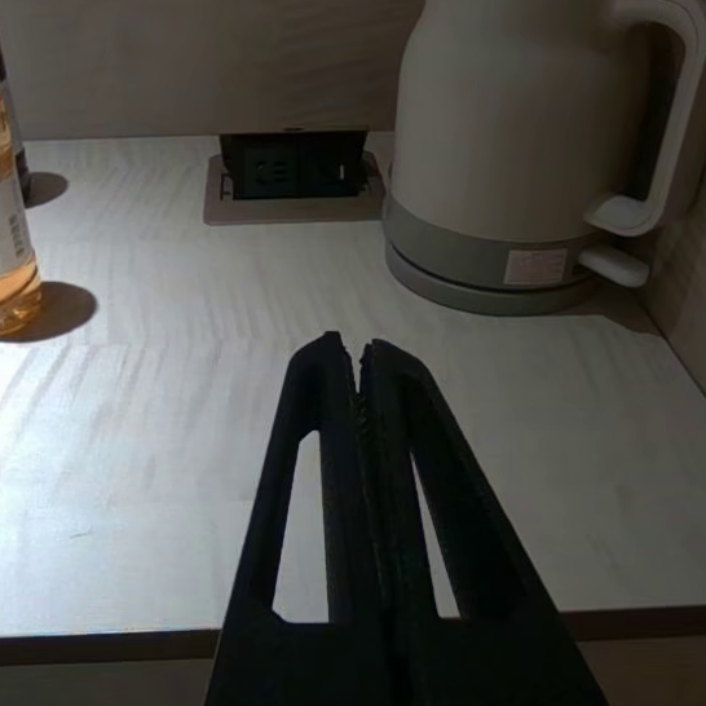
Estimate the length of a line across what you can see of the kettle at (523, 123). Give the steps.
Real size ≈ 16.8 cm
Opposite edges: (398, 100), (705, 157)
Apparent size = √((705 − 398)² + (157 − 100)²) = 312 px
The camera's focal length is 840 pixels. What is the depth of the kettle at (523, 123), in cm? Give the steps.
Depth = focal length × real size / apparent size = 840 × 16.8 / 312 = 45.2 cm
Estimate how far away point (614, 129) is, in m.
0.438
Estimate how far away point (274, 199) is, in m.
0.628
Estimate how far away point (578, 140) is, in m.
0.435
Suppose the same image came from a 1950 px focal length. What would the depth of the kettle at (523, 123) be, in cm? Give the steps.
Depth = focal length × real size / apparent size = 1950 × 16.8 / 312 = 105.0 cm
